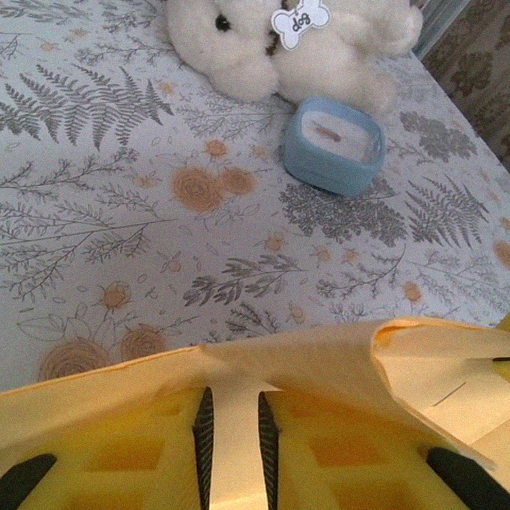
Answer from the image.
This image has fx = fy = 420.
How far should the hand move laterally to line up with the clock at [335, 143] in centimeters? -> right: 9.3 centimetres
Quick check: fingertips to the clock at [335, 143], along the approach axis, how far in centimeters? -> 33.0 centimetres
